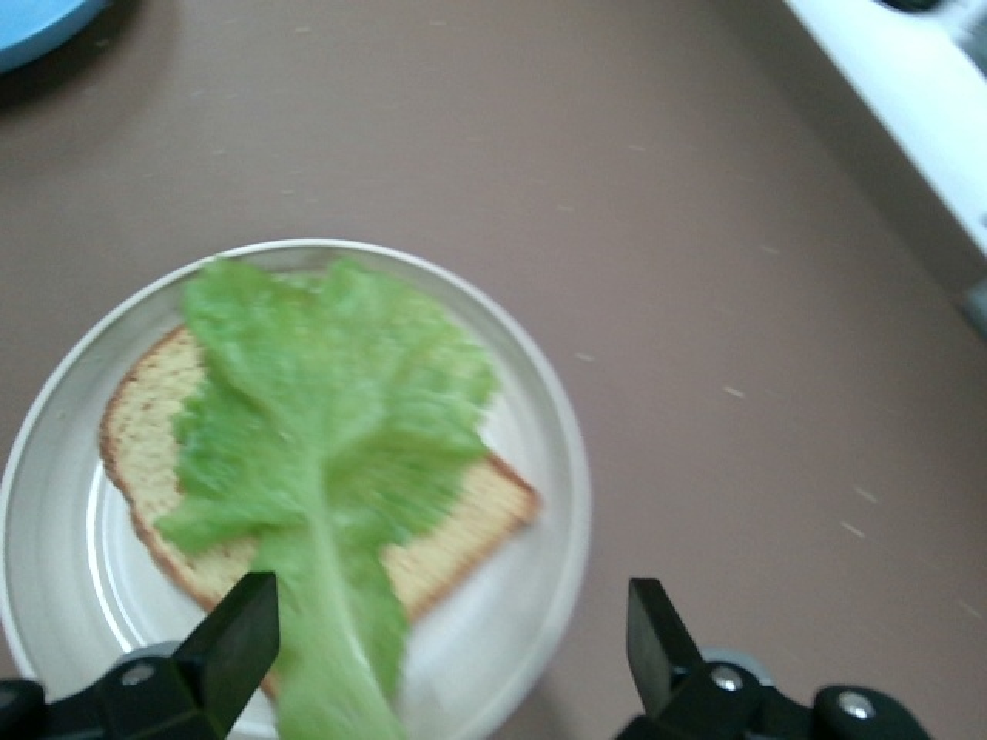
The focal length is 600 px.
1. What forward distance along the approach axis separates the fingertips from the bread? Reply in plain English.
The forward distance from the fingertips along the gripper's pointing direction to the bread is 4.8 cm.
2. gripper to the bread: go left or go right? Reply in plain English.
The lateral correction needed for the bread is to the left.
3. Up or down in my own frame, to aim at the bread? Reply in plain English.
Going by the hand-eye camera, the hand must shift toward the bread up.
